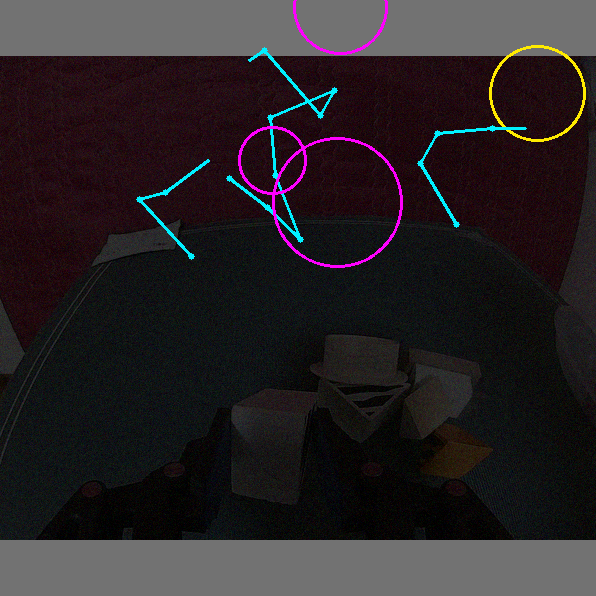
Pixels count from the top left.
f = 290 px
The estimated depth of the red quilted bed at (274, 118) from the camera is 42.0cm.
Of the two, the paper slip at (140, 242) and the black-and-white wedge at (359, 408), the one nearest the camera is the black-and-white wedge.
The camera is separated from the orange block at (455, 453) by 11.7cm.
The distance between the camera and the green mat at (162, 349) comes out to 22.2cm.
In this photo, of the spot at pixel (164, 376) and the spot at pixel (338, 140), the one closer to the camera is the spot at pixel (164, 376).
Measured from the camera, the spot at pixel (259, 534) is 10.7cm away.
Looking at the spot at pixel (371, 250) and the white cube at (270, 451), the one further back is the spot at pixel (371, 250).
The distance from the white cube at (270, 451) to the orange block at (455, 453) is 10.0cm.
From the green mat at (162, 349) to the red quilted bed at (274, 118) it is 41.5cm.
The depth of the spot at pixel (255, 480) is 9.6cm.
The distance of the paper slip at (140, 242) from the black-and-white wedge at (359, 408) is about 43.2cm.
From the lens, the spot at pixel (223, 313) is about 26.5cm away.
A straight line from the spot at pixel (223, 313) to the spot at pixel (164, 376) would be 8.8cm long.
